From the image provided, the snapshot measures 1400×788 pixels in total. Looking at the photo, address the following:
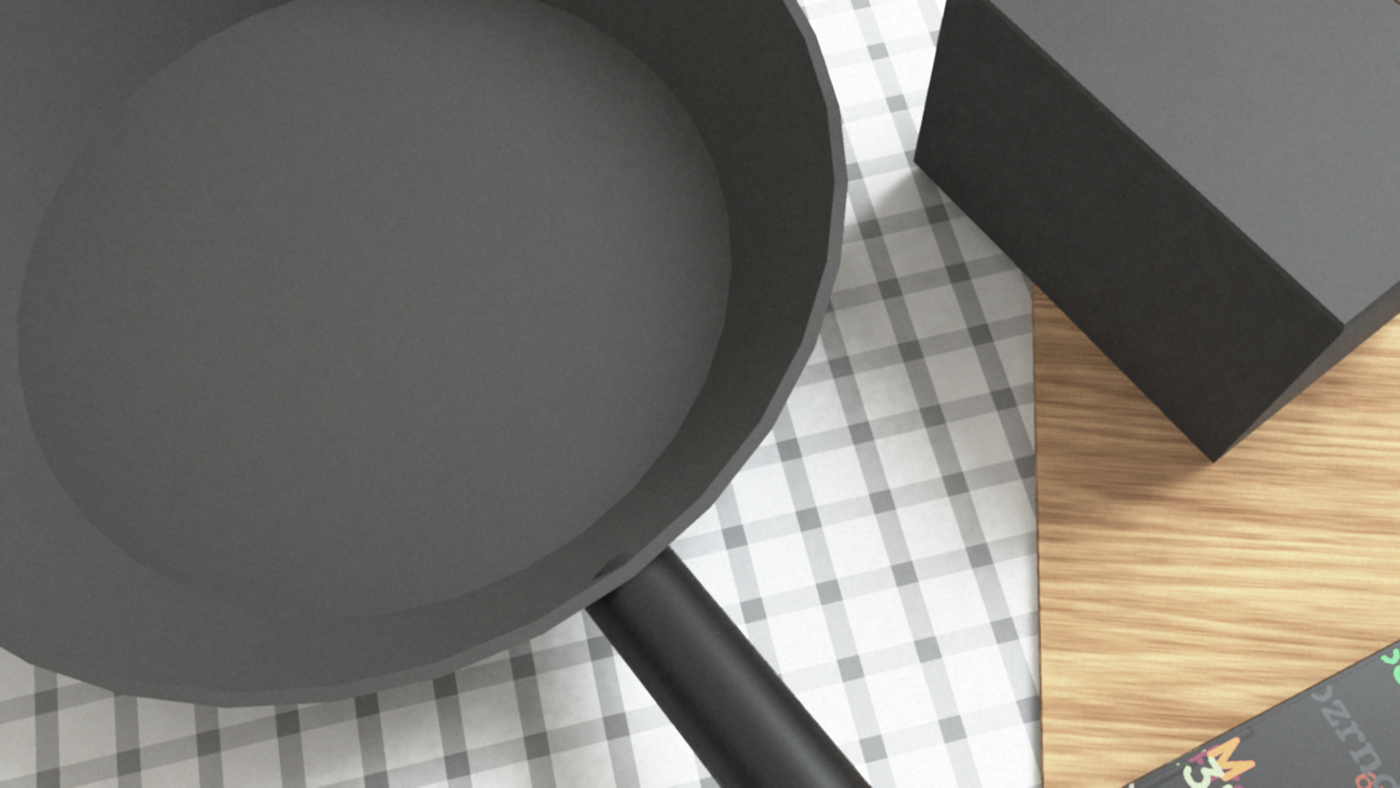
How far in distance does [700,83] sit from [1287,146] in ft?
0.488

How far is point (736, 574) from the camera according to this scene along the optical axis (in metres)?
0.293

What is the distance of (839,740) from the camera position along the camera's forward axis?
0.910 ft

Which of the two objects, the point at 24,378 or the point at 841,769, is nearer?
the point at 841,769

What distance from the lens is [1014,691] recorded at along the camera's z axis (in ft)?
0.919

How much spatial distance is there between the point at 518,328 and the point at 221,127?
10.7 cm

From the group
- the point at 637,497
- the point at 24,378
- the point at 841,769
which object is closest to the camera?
the point at 841,769

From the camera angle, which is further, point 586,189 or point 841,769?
point 586,189

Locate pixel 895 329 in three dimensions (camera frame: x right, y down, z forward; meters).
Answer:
(0.049, -0.016, 0.316)

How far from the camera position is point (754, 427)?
26.0cm

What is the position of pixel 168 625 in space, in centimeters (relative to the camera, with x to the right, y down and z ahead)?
(-11.6, 5.0, 27.2)

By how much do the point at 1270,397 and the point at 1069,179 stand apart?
62 millimetres

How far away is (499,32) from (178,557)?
0.166 meters

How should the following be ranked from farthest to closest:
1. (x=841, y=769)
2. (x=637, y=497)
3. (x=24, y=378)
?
(x=24, y=378) → (x=637, y=497) → (x=841, y=769)

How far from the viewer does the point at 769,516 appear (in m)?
0.298

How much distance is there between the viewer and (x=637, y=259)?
1.059 feet

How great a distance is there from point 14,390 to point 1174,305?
27.8 cm

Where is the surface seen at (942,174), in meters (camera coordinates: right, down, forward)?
(0.062, -0.056, 0.322)

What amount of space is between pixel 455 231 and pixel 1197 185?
18.2 cm

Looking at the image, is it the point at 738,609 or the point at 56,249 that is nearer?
the point at 738,609

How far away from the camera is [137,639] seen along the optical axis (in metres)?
0.262

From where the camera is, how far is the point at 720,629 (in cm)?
24.2

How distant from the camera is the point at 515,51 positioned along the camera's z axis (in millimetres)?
350
